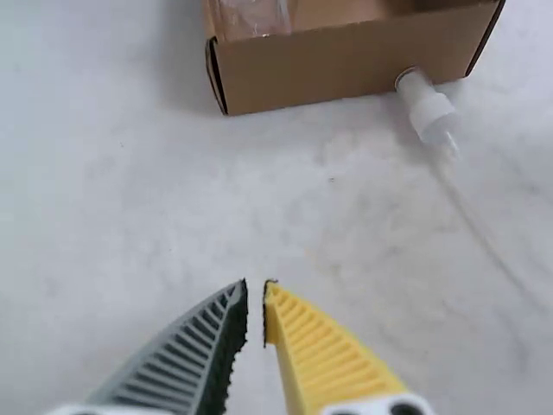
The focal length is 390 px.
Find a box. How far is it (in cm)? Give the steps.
Position in the image: (346, 60)
Edges: (205, 57), (479, 57)
Size in the image = 479 - 205 = 274 px
Real size: about 16.1 cm
Distance = focal length * real size / size in the image = 390 * 16.1 / 274 = 22.9 cm
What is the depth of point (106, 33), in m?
0.285
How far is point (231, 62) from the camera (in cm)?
20.7
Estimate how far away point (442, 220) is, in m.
0.197
